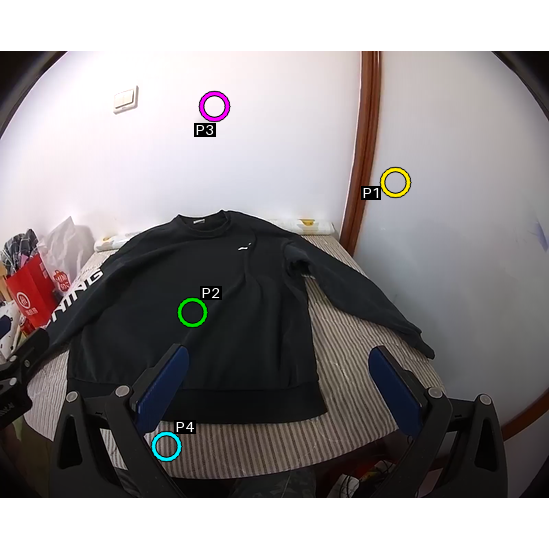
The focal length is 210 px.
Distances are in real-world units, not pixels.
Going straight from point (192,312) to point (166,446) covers 0.26 meters.
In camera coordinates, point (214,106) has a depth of 0.48 meters.
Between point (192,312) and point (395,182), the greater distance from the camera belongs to point (395,182).
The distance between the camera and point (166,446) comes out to 0.20 meters.
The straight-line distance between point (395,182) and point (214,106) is 0.63 meters.
